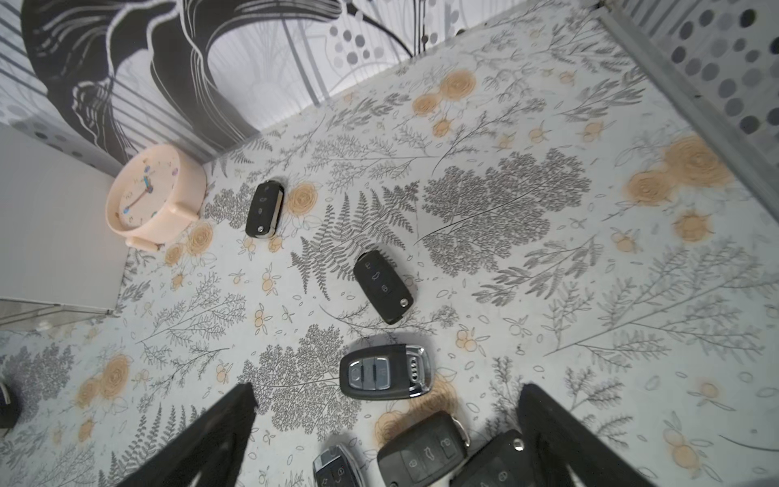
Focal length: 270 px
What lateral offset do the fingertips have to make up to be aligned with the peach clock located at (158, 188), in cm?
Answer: left 30.1 cm
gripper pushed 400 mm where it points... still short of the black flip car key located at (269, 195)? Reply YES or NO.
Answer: NO
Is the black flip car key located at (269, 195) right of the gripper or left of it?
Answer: left
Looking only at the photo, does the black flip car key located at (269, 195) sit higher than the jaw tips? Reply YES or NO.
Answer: YES
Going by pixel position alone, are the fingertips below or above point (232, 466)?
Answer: above
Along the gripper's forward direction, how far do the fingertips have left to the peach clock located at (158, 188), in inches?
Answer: 11.2 in
